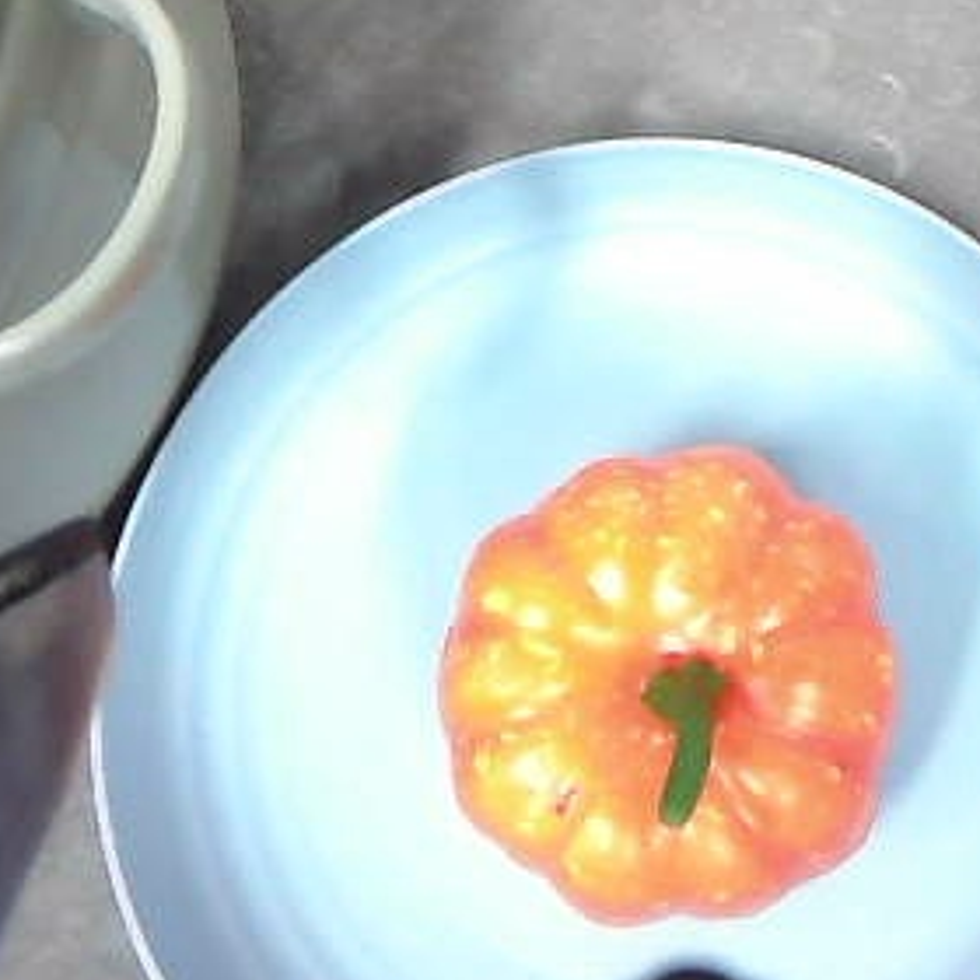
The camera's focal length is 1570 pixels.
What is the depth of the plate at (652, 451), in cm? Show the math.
Real size ~ 15.7 cm
Opposite edges: (652, 141), (652, 974)
Size in the image = 974 - 141 = 833 px
Depth = focal length * real size / size in the image = 1570 * 15.7 / 833 = 29.6 cm
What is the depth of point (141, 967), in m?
0.30
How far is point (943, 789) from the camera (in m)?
0.30
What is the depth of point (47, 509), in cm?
28.2
